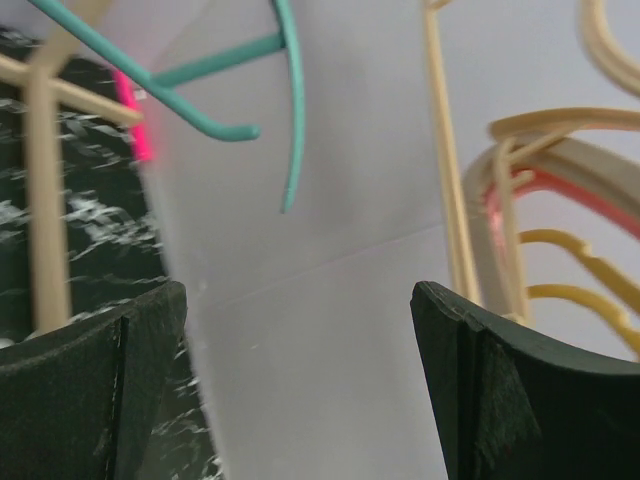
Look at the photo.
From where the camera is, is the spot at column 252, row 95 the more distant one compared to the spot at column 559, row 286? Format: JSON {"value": true}
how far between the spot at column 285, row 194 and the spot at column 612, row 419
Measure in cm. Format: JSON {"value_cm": 43.3}
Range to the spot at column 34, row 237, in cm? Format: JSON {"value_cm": 40.5}
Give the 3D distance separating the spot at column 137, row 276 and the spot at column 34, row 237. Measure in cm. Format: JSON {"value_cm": 12.3}
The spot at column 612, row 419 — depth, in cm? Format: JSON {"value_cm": 5.3}
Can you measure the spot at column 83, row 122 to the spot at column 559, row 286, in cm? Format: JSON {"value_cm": 58.9}
